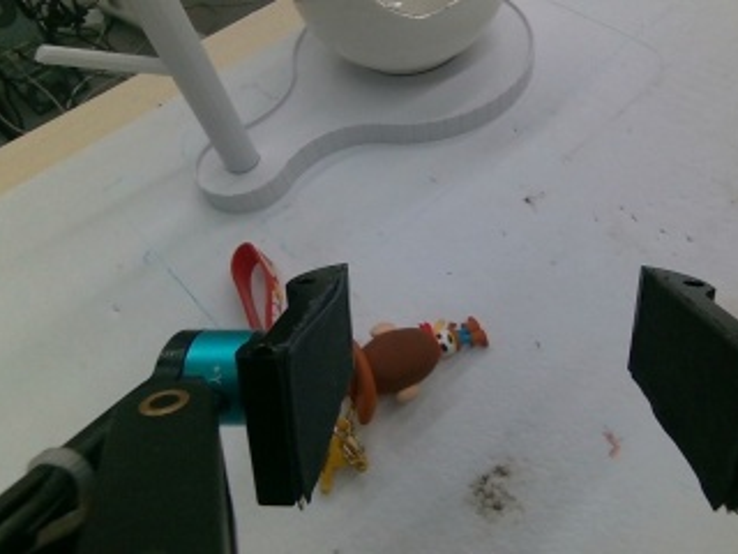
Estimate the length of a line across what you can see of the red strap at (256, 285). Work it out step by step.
True size ~ 2.0 cm
Endpoints: (239, 292), (278, 278)
Size in pixels = sqrt((278 - 239)**2 + (292 - 278)**2) = 41 px
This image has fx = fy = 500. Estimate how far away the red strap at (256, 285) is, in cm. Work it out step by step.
Depth = focal length * true size / size in pixels = 500 * 2.0 / 41 = 24.4 cm
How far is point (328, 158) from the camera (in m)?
0.31
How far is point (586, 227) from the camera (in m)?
0.27
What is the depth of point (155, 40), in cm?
22.0
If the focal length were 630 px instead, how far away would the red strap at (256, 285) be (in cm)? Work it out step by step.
Depth = focal length * true size / size in pixels = 630 * 2.0 / 41 = 30.7 cm
